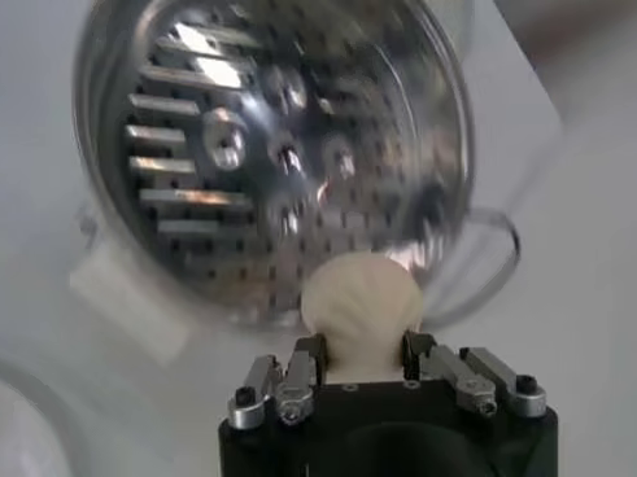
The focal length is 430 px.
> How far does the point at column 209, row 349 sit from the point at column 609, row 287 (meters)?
0.534 m
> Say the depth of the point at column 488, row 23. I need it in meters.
0.670 m
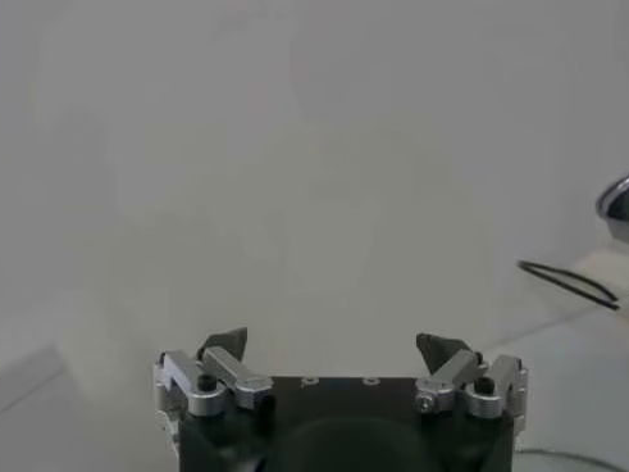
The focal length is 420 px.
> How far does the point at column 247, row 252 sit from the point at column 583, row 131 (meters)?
0.521 m
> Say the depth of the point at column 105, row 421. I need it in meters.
0.726 m
